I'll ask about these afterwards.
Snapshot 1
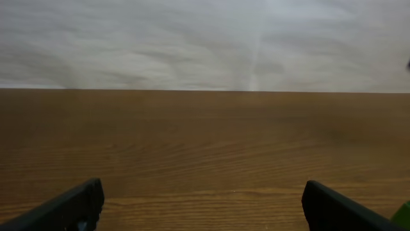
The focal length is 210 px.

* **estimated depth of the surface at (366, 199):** 31.7 centimeters
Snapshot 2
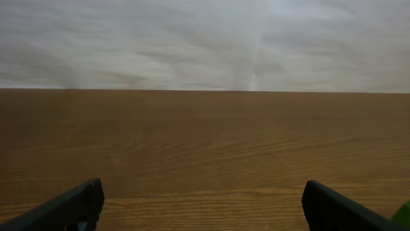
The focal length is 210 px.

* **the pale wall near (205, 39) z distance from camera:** 57.7 centimeters
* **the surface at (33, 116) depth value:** 45.8 centimeters
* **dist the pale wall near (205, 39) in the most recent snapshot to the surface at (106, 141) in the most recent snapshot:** 37.2 centimeters
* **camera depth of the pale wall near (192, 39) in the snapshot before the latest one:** 57.2 centimeters
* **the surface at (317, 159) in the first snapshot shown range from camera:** 39.3 centimeters
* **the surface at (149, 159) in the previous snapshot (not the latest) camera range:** 36.4 centimeters
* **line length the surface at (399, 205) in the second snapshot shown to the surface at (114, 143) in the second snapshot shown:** 47.9 centimeters
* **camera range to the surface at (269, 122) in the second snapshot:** 50.6 centimeters
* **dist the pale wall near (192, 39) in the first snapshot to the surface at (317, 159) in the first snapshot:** 42.4 centimeters
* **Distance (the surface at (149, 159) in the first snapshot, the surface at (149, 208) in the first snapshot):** 9.9 centimeters
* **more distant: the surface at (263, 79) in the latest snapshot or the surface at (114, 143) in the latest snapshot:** the surface at (263, 79) in the latest snapshot
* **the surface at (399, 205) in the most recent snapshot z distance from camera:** 31.1 centimeters
